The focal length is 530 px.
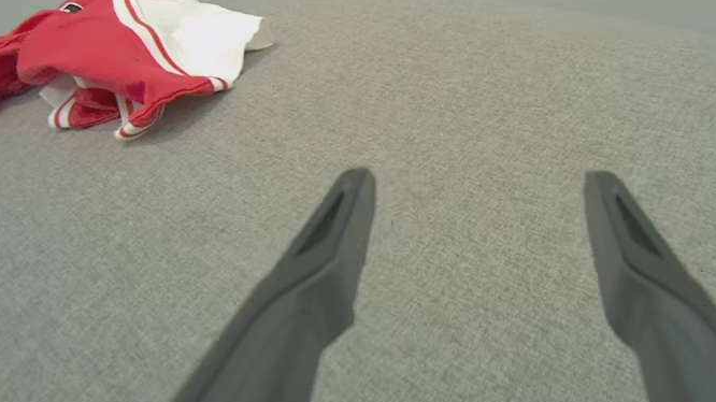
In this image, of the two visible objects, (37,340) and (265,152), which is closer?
(37,340)

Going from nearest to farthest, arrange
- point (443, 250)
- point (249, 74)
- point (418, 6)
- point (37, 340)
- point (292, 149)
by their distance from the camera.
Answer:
1. point (443, 250)
2. point (37, 340)
3. point (292, 149)
4. point (249, 74)
5. point (418, 6)

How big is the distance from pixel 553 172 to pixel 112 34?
29.4 cm

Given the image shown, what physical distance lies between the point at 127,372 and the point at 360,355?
0.090m

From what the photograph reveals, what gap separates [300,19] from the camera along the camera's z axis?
1.390 ft

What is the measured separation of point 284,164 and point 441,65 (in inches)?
4.43

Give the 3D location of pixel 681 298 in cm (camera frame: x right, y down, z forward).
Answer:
(4.6, 1.4, 7.1)

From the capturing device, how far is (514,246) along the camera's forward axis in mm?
200

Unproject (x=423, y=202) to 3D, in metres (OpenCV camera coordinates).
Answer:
(0.028, 0.001, 0.231)

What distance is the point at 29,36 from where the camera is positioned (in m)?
0.365

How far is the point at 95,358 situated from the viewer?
0.755ft

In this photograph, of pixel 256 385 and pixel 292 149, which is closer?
pixel 256 385

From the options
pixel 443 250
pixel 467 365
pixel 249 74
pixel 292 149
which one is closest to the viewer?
pixel 467 365

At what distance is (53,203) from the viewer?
0.315 meters

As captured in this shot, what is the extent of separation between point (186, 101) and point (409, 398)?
9.99 inches

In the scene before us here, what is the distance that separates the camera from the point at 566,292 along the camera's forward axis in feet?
0.590

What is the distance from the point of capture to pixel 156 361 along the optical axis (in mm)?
219

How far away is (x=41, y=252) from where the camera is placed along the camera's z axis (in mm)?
289

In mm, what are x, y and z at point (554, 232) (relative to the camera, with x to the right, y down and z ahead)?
(76, 13, 199)

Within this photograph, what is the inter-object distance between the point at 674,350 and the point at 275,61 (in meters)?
0.336

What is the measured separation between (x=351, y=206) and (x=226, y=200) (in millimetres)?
185

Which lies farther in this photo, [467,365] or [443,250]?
[443,250]

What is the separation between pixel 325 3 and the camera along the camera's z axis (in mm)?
446
